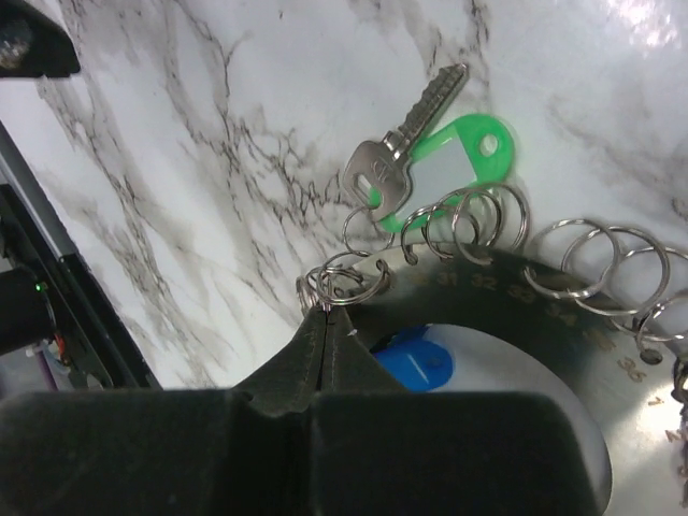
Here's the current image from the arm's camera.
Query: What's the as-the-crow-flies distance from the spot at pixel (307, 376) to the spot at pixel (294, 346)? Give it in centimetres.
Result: Approximately 2.0 cm.
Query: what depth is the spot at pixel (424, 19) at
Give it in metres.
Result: Approximately 0.117 m.
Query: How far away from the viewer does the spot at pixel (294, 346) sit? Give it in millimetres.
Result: Approximately 105 mm.
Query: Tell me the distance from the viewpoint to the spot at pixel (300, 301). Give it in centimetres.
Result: Approximately 18.1 cm.
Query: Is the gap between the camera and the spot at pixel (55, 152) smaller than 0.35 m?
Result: Yep.
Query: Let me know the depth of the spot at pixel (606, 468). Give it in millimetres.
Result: Approximately 122 mm.
